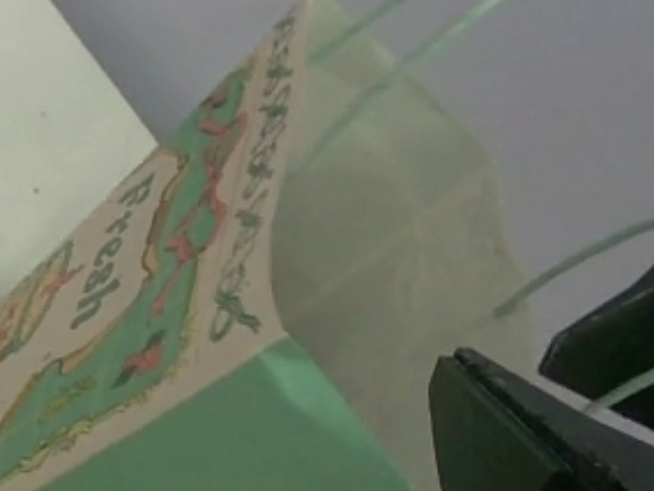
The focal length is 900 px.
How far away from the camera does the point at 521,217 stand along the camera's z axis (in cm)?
75.7

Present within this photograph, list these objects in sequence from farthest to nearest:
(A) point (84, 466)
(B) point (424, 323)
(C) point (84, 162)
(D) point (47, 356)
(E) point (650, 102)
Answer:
(E) point (650, 102) → (C) point (84, 162) → (B) point (424, 323) → (D) point (47, 356) → (A) point (84, 466)

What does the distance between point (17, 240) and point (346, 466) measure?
1.198ft

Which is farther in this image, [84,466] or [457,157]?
[457,157]

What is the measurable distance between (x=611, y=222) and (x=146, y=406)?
56.7 cm

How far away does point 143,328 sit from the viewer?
28.1 cm

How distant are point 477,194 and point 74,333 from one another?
17.7 cm

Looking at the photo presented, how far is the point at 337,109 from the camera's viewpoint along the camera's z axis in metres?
0.353

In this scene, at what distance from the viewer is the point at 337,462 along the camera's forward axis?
24.1 centimetres

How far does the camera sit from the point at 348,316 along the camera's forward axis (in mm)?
407

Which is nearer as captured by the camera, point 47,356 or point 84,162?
point 47,356

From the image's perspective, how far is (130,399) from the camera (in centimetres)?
25.6

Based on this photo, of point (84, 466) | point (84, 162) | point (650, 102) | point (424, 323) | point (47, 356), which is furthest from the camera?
point (650, 102)

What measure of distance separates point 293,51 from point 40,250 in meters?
0.276

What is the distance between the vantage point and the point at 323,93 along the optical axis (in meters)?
0.347

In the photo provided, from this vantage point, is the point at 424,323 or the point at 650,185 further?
the point at 650,185

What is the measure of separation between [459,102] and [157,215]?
43.5 cm

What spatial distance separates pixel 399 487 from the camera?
241 mm

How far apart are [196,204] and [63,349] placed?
0.071m

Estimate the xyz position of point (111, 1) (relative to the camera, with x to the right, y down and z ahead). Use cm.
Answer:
(-18.2, -20.6, 74.5)

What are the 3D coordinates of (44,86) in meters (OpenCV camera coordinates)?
(-0.208, -0.117, 0.644)

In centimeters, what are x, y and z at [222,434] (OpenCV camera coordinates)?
(-2.9, 5.2, 24.6)

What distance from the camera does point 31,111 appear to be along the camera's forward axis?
24.20 inches
